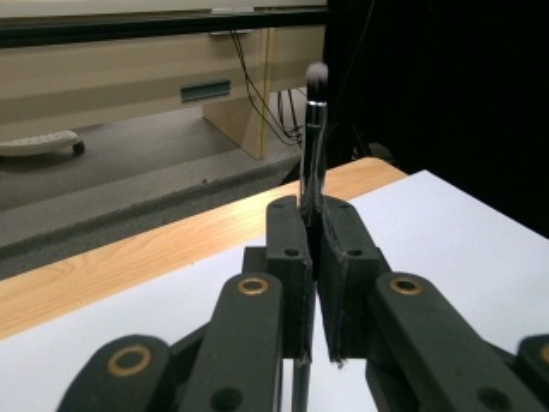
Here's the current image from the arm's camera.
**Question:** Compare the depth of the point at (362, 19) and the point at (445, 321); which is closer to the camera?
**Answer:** The point at (445, 321)

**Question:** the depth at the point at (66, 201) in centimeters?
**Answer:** 145 centimetres

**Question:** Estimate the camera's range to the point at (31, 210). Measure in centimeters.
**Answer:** 140 centimetres

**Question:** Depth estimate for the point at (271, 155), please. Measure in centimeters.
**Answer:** 186 centimetres

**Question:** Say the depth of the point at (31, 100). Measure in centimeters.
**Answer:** 114 centimetres

